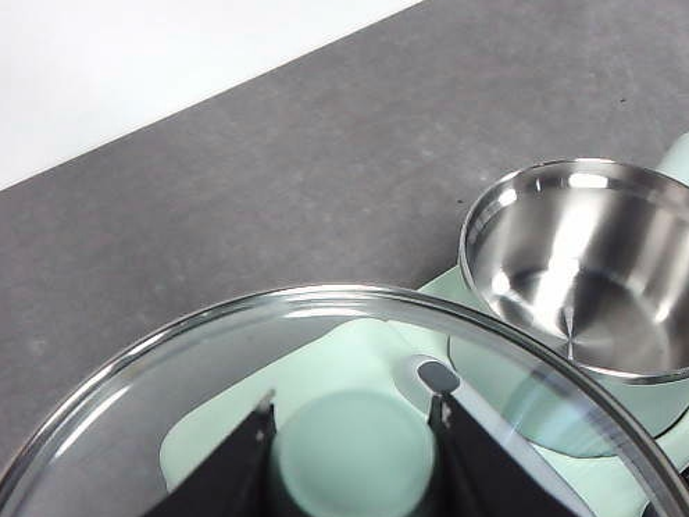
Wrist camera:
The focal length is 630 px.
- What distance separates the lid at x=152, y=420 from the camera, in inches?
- 6.7 inches.
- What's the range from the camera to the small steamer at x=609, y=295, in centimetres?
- 42.1 centimetres.
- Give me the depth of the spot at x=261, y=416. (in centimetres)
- 11.0 centimetres.
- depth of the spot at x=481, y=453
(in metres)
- 0.094 metres.
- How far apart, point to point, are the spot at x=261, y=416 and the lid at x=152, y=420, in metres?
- 0.072 metres.
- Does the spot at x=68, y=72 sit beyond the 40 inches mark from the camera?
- No.
